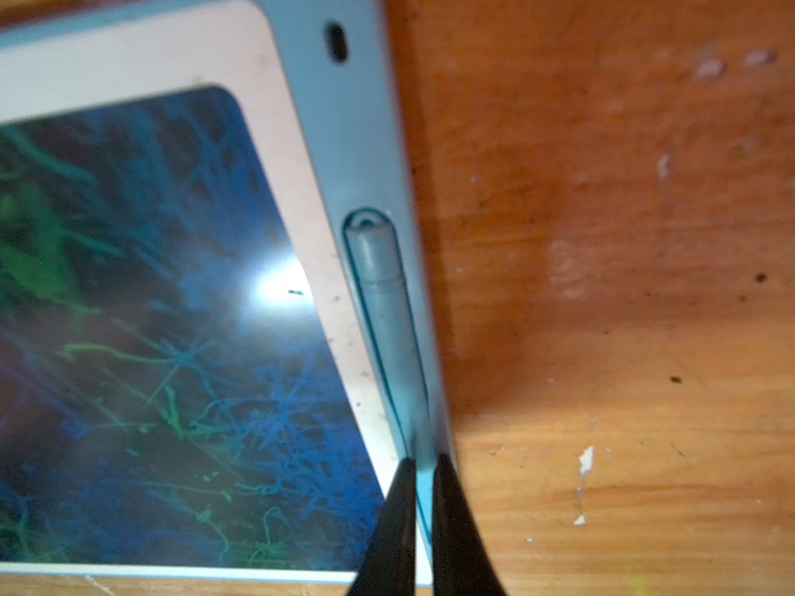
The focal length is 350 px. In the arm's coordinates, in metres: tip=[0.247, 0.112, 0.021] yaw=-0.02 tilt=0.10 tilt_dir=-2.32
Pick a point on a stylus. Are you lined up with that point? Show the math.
Stylus: pixel (386, 308)
Going straight down, the gripper lands at: (432, 459)
Offset right in the image ~ -0.010 m
Offset up in the image ~ 0.049 m
Image right, in the arm's axes = (cos(yaw), sin(yaw)) = (cos(-0.02), sin(-0.02)) = (1.000, -0.020)
Image up, in the arm's axes = (-sin(yaw), cos(yaw)) = (0.020, 1.000)
Move = offset right * image right + offset up * image up = -0.010 * (1.000, -0.020) + 0.049 * (0.020, 1.000) = (-0.009, 0.049) m
New position = tip + move = (0.247, 0.112) + (-0.009, 0.049) = (0.238, 0.161) m
Distance to move = sqrt((-0.009)**2 + 0.049**2) = 0.050 m
Lined up (within 0.02 m)? 0.050 >= 0.02, so no
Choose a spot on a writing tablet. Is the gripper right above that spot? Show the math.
Writing tablet: pixel (101, 66)
Going straight down, the gripper lands at: (432, 459)
Offset right in the image ~ -0.053 m
Offset up in the image ~ 0.091 m
Image right, in the arm's axes = (cos(yaw), sin(yaw)) = (cos(-0.02), sin(-0.02)) = (1.000, -0.020)
Image up, in the arm's axes = (-sin(yaw), cos(yaw)) = (0.020, 1.000)
Move = offset right * image right + offset up * image up = -0.053 * (1.000, -0.020) + 0.091 * (0.020, 1.000) = (-0.051, 0.092) m
New position = tip + move = (0.247, 0.112) + (-0.051, 0.092) = (0.196, 0.204) m
Distance to move = sqrt((-0.051)**2 + 0.092**2) = 0.105 m
Lined up (within 0.02 m)? 0.105 >= 0.02, so no
